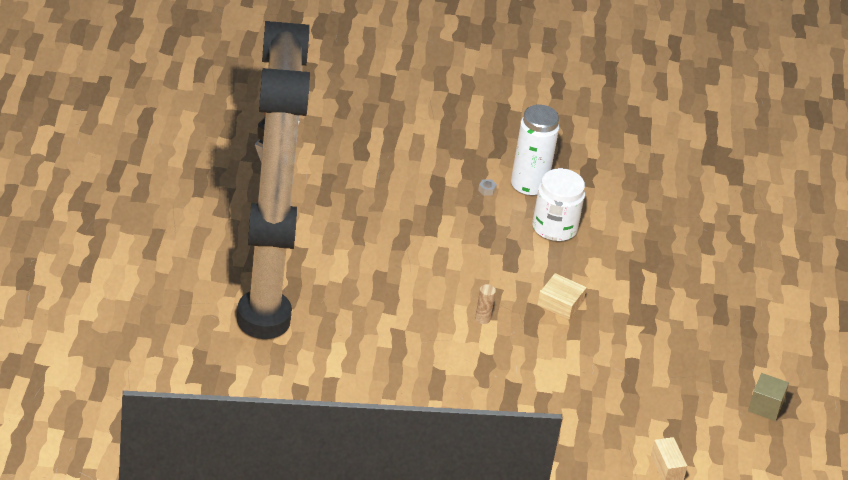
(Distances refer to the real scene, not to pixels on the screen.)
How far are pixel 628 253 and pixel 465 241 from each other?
0.877 ft

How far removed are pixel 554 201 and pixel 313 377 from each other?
520 mm

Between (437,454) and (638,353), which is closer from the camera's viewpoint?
(437,454)

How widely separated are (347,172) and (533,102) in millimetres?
391

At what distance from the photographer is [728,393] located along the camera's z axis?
12.832 feet

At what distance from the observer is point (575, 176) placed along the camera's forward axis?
410.0 centimetres

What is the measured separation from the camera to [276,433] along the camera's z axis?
3170mm

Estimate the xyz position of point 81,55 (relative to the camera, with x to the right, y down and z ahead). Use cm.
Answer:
(-58.8, -31.7, 435.2)

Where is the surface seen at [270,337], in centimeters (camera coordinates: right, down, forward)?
(-23.5, 14.9, 388.3)

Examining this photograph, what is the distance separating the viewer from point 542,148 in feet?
13.56

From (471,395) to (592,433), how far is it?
19.2cm

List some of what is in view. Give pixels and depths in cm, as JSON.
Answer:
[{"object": "block", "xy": [668, 459], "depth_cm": 374.6}]

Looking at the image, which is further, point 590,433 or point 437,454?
point 590,433

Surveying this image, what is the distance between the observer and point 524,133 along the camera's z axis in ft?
13.54

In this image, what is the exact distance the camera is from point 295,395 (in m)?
3.81

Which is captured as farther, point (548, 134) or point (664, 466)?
point (548, 134)

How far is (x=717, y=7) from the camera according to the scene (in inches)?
183.45

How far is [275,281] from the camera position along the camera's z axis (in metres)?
3.83
